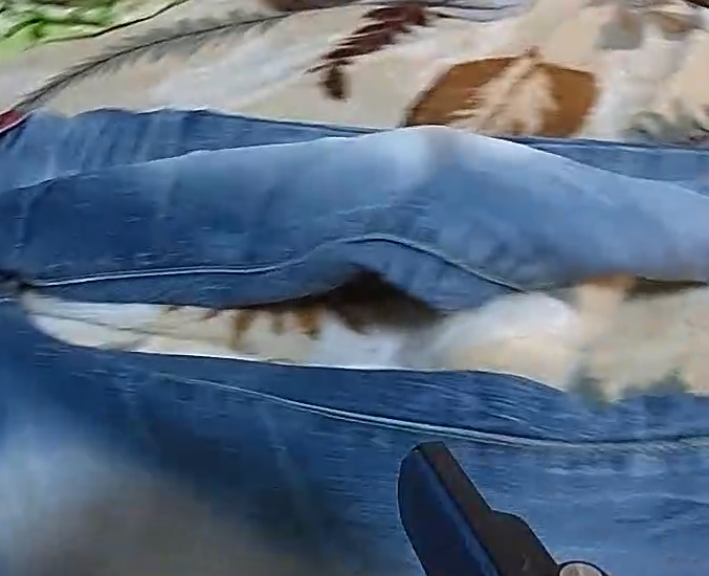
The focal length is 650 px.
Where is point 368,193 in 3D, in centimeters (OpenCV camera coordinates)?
(0.6, -3.7, 25.6)

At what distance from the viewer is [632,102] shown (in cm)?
37.3

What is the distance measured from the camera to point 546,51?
0.412 metres

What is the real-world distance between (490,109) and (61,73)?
0.321m

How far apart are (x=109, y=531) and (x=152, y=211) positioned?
0.143 meters

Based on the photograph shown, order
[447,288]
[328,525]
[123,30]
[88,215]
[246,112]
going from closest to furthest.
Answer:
[328,525], [447,288], [88,215], [246,112], [123,30]

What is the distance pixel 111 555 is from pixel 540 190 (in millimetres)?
207

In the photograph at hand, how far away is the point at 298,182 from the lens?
0.872 feet

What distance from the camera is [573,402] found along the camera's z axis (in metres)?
0.217

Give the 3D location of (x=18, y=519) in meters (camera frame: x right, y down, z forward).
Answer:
(-0.119, 0.088, 0.202)

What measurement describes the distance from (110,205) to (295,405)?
134 mm

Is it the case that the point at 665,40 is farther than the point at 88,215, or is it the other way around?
the point at 665,40

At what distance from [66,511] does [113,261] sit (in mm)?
122

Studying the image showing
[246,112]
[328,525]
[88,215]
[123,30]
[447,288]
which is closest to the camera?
[328,525]

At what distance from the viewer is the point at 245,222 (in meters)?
0.274

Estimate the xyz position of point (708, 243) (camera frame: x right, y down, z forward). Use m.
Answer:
(0.160, -0.018, 0.255)

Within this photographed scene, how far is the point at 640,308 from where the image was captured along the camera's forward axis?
28.1 cm

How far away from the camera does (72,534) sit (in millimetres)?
200

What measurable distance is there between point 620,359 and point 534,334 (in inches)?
2.40

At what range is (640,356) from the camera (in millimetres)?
265

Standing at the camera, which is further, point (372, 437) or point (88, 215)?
point (88, 215)

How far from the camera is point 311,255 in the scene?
0.262 m

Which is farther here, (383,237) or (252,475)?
(383,237)
